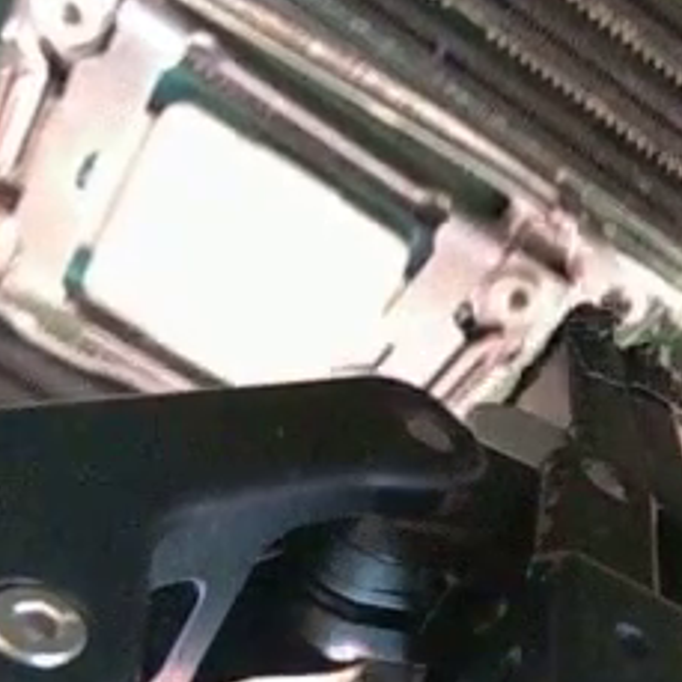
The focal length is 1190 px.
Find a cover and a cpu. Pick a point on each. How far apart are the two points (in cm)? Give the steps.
Cover: pixel (117, 129), depth ~ 16.0 cm
Cpu: pixel (236, 224), depth ~ 16.6 cm
Offset across the image ~ 1.9 cm
Depth offset = 16.6 - 16.0 = 0.6 cm
Total distance = sqrt(offset across the image**2 + depth offset**2) = sqrt(1.9**2 + 0.6**2) = 2.0 cm
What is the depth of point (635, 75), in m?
0.146
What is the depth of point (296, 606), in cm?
10.7
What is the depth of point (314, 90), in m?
0.155
